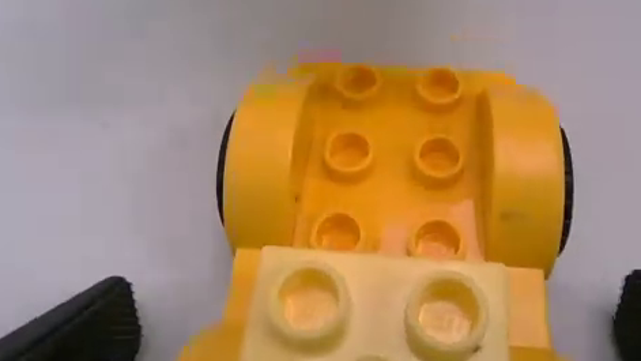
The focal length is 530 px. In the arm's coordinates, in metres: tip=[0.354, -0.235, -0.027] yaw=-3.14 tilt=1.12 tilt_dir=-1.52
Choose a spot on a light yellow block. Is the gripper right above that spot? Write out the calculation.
Light yellow block: at (370, 331)
Going straight down, the gripper lands at: (377, 304)
Gap right in the image ≈ 0.002 m
Gap up in the image ≈ -0.012 m
Image right, in the arm's axes = (cos(yaw), sin(yaw)) = (cos(-3.14), sin(-3.14)) = (-1.000, -0.002)
Image up, in the arm's axes = (-sin(yaw), cos(yaw)) = (0.002, -1.000)
Move = gap right × image right + gap up × image up = 0.002 × (-1.000, -0.002) + (-0.012) × (0.002, -1.000) = (-0.002, 0.012) m
Goal = tip + move = (0.354, -0.235) + (-0.002, 0.012) = (0.352, -0.223) m
Distance to move = √((-0.002)² + 0.012²) = 0.012 m
Lined up (within 0.02 m)? 0.012 < 0.02, so yes
